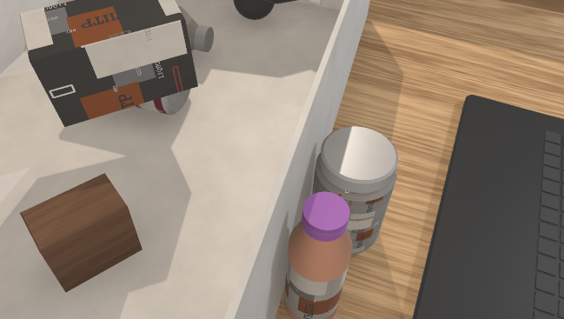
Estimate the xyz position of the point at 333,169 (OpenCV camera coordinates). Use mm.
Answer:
(39, 7, 366)

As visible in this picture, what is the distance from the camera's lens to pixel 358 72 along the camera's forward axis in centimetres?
61.3

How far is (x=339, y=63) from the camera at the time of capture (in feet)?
1.450

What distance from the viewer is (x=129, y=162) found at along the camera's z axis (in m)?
0.498

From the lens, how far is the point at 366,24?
0.686 m

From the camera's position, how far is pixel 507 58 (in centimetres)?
64.4

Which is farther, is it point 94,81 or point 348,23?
point 348,23

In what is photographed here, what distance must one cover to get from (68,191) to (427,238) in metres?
0.314

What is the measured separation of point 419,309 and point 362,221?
3.33 inches

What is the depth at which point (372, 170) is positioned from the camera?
36.6cm

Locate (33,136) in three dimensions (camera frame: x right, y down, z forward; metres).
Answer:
(-0.261, -0.024, 0.517)

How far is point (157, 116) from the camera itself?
21.40 inches

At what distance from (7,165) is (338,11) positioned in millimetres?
466

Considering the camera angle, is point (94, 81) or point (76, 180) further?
point (76, 180)

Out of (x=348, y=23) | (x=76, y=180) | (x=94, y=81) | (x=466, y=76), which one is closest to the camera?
(x=94, y=81)

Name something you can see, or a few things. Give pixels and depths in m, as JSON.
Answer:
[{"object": "laptop", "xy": [541, 248], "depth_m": 0.433}, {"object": "box", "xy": [109, 50], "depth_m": 0.400}]

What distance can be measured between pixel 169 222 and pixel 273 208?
8.58 inches

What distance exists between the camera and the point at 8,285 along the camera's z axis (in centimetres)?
40.5
